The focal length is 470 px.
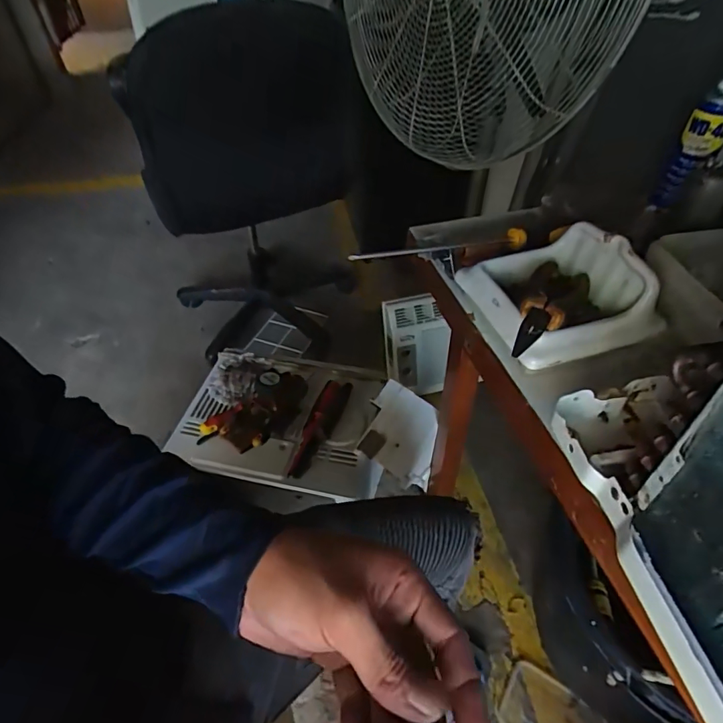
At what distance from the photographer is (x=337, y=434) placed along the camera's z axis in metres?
1.004

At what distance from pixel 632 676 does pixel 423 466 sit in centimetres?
44.8

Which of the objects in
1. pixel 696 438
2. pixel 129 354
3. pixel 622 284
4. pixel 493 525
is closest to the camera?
pixel 696 438

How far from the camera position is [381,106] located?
39.78 inches

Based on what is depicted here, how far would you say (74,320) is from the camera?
163.9cm

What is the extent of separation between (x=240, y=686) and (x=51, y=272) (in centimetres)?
200.8

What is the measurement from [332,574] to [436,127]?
3.020 ft

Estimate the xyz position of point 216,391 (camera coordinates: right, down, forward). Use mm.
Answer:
(-323, 66, 1037)

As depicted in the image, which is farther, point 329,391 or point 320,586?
point 329,391

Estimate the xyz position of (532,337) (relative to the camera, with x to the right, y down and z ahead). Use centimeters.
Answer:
(13.6, -1.9, 37.0)

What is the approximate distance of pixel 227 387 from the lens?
3.377ft

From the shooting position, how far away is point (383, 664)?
236mm

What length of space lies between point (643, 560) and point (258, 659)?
35.4 cm

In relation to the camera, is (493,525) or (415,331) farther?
(415,331)

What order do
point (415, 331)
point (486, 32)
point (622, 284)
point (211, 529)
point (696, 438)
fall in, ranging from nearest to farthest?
point (696, 438)
point (211, 529)
point (622, 284)
point (486, 32)
point (415, 331)

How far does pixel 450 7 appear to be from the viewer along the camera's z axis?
770 mm

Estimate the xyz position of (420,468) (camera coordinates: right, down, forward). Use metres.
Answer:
(0.117, 0.215, 0.932)

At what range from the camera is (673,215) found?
60.4 centimetres

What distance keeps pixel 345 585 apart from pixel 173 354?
4.699ft

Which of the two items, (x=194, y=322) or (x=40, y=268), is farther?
(x=40, y=268)

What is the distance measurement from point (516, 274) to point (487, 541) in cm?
76.6

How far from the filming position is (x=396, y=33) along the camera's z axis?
2.967 ft

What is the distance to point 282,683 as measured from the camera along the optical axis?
1.594 ft
